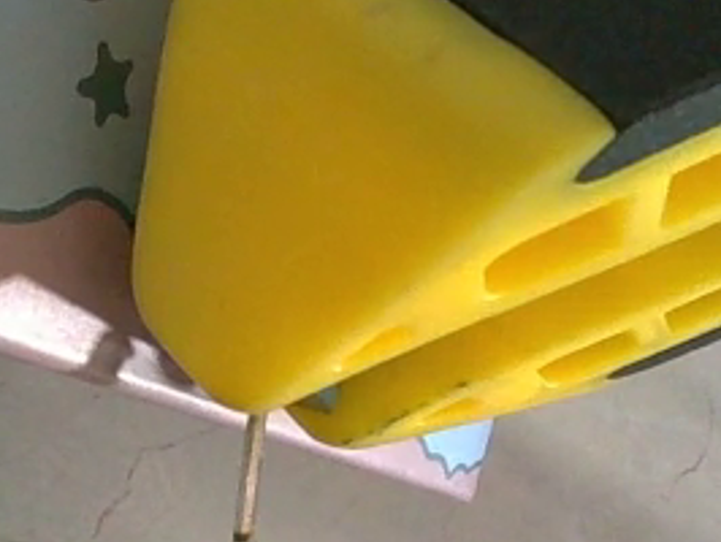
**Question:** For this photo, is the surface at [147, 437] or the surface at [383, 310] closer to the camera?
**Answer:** The surface at [383, 310]

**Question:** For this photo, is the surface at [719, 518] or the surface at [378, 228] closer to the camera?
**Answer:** The surface at [378, 228]

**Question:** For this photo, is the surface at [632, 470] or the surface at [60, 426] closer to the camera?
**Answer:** The surface at [60, 426]

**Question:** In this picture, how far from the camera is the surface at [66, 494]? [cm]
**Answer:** 23.4 cm

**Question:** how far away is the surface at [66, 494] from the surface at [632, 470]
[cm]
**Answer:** 20.5 cm

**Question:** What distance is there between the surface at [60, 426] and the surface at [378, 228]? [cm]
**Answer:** 19.4 cm

